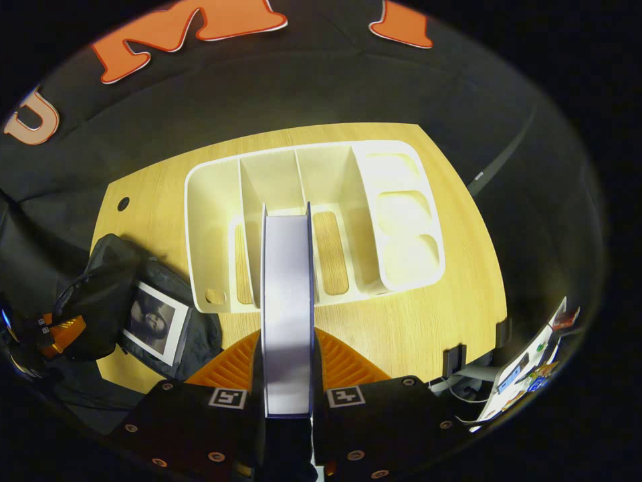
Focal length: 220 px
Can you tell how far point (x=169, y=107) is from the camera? Point (x=169, y=107) appears at a camera distance of 30.1 cm.
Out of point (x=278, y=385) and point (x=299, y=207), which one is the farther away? Between point (x=278, y=385) and point (x=299, y=207), the one lying at greater depth is point (x=299, y=207).
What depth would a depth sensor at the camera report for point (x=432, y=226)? Seen from the camera, point (x=432, y=226) lies at a depth of 26.6 cm.
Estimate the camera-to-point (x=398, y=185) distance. From the viewpoint of this photo, point (x=398, y=185) is 27.9 cm away.
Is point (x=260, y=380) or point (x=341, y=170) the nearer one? Between point (x=260, y=380) and point (x=341, y=170), the lens is nearest to point (x=260, y=380).
